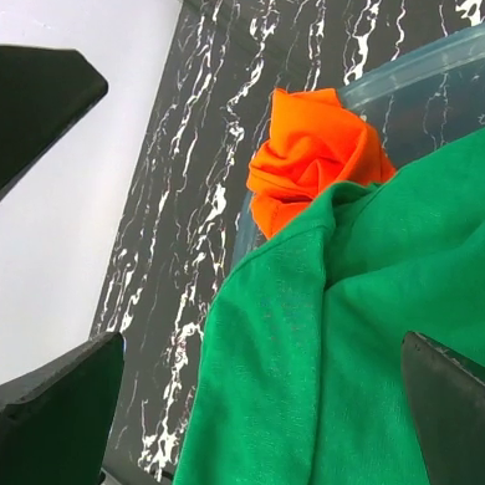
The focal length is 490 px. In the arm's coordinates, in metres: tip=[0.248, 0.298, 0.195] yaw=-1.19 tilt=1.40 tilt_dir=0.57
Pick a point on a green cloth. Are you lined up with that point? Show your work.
Green cloth: pixel (301, 476)
Going straight down, the gripper lands at: (395, 382)
Gap right in the image ≈ -0.037 m
Gap up in the image ≈ -0.034 m
Image right, in the arm's axes = (cos(yaw), sin(yaw)) = (cos(-1.19), sin(-1.19)) = (0.372, -0.928)
Image up, in the arm's axes = (-sin(yaw), cos(yaw)) = (0.928, 0.372)
Move = gap right * image right + gap up * image up = -0.037 * (0.372, -0.928) + (-0.034) * (0.928, 0.372) = (-0.045, 0.022) m
New position = tip + move = (0.248, 0.298) + (-0.045, 0.022) = (0.203, 0.320) m
Length of the move = sqrt((-0.045)^2 + 0.022^2) = 0.050 m
Lined up (within 0.02 m)? 0.050 >= 0.02, so no
